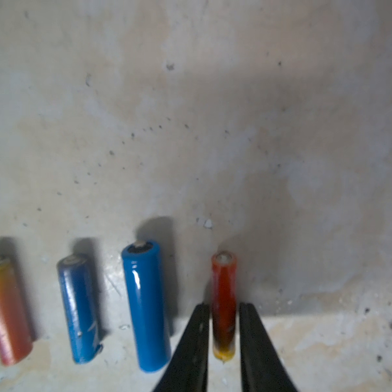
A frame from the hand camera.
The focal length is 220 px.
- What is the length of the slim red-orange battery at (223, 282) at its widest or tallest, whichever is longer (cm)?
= 4.4
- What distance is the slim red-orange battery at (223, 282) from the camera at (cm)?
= 8.5
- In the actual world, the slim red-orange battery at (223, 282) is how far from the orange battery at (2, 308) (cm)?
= 8.6
